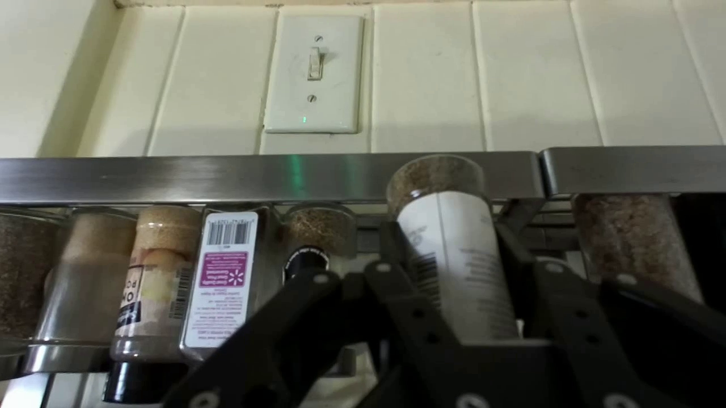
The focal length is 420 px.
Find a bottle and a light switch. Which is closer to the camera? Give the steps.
Bottle: at (439, 208), depth ≈ 14.9 cm
Light switch: at (319, 47), depth ≈ 33.6 cm
Compare the depths: 14.9 < 33.6
Closer: bottle
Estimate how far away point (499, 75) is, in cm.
32.3
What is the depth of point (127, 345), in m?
0.210
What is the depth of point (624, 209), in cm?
19.0
